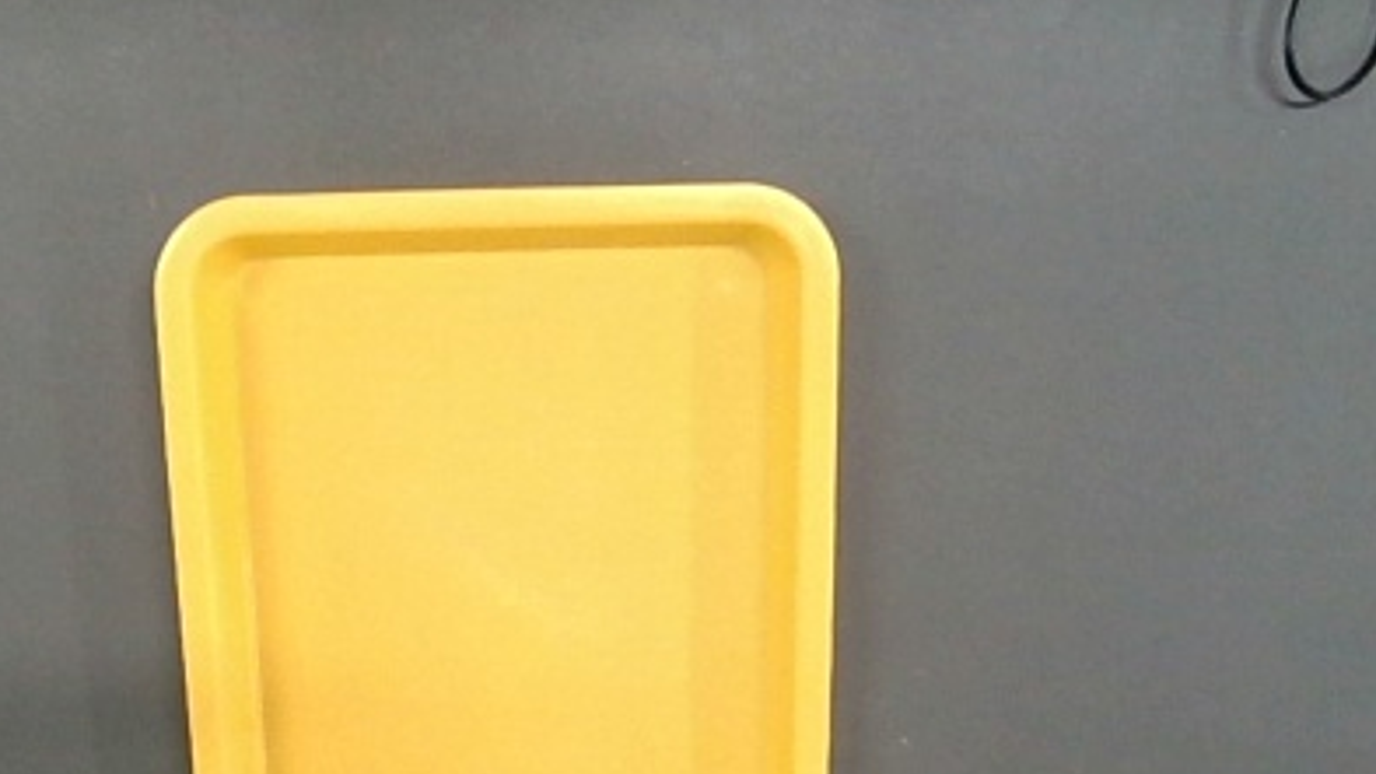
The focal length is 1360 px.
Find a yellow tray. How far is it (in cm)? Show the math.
Position in the image: (505, 436)
Edges: (178, 593), (829, 579)
Span in pixels = sqrt((829 - 178)^2 + (593 - 579)^2) = 651 px
True span: about 26.6 cm
Distance from the camera = focal length * true span / span in pixels = 1360 * 26.6 / 651 = 55.6 cm
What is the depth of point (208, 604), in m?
0.558
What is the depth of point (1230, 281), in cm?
54.8
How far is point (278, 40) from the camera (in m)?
0.534
